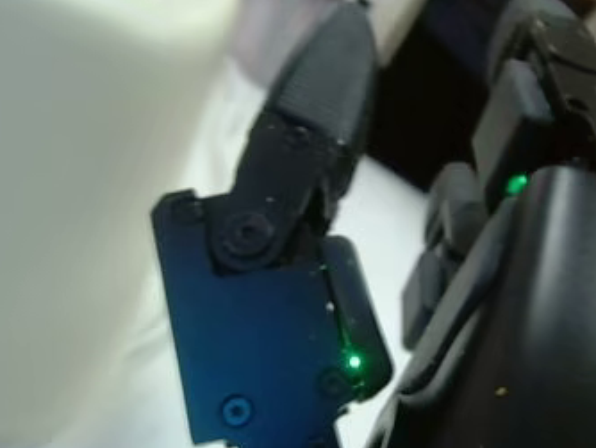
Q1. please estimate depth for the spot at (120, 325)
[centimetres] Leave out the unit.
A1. 19.6

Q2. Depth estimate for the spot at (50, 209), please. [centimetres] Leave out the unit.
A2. 14.8

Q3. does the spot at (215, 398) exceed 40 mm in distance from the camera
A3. yep

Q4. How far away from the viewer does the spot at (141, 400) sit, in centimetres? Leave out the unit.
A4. 23.9

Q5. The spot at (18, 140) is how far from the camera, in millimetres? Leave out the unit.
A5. 135

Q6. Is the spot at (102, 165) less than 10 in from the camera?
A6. yep

